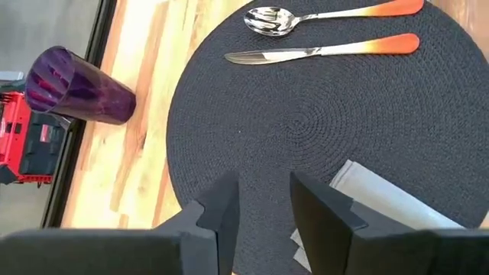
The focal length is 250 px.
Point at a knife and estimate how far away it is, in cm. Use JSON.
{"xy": [401, 44], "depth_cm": 27.2}
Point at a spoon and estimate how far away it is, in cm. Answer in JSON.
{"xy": [272, 21], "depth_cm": 31.5}
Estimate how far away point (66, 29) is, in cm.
194.6
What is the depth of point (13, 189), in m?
1.711
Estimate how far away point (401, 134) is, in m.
0.261
